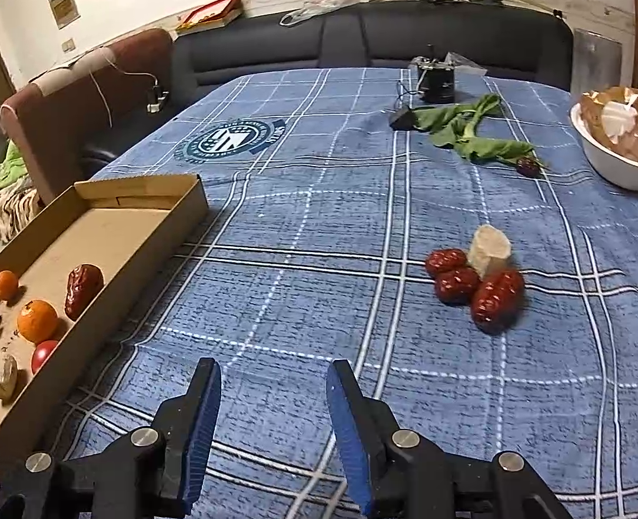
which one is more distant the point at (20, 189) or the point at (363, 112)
The point at (20, 189)
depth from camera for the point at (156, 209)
13.6in
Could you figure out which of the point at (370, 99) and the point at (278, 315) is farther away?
The point at (370, 99)
